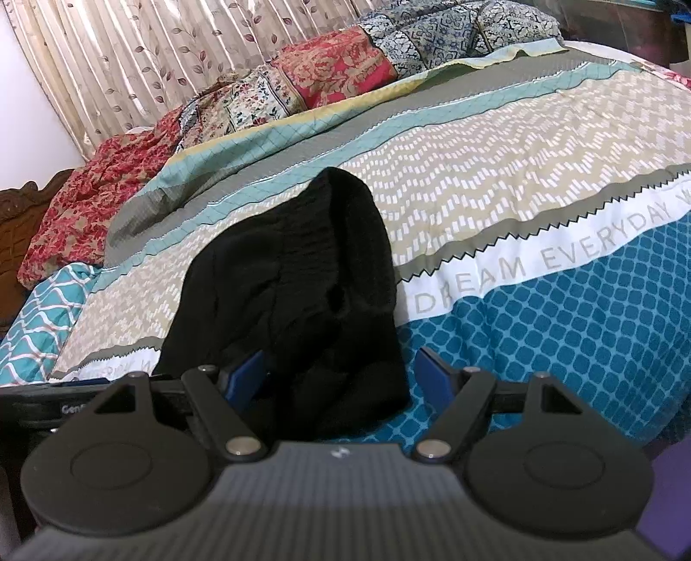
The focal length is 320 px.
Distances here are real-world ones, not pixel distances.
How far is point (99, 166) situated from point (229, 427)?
1.331m

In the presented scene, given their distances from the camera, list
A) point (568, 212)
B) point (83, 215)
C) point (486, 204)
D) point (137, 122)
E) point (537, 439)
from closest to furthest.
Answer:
point (537, 439), point (568, 212), point (486, 204), point (83, 215), point (137, 122)

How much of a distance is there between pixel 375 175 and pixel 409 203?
104 millimetres

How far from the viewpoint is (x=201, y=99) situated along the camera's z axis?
87.5cm

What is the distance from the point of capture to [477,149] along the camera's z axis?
1.066 feet

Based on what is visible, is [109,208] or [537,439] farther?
[109,208]

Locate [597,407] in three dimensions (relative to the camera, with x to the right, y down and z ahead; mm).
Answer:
(135, 68, 119)

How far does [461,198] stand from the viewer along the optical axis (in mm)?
274

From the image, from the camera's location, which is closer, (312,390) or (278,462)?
(278,462)

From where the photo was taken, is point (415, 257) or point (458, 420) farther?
point (415, 257)

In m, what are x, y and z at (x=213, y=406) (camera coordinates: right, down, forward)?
(-0.031, 0.031, 0.069)

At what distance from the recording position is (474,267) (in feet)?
0.703

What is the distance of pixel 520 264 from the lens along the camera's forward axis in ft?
0.644

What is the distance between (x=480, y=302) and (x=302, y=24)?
4.432 ft

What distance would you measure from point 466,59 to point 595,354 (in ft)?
2.239

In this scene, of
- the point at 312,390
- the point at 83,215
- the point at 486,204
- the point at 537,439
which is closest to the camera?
the point at 537,439

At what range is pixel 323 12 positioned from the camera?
985 mm

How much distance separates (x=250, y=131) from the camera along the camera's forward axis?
0.653 metres

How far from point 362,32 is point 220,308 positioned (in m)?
0.745

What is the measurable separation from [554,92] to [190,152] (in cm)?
79.4

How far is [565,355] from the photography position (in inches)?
5.61

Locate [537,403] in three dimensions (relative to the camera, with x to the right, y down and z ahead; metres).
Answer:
(0.050, 0.032, 0.066)

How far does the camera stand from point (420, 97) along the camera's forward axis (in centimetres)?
53.1
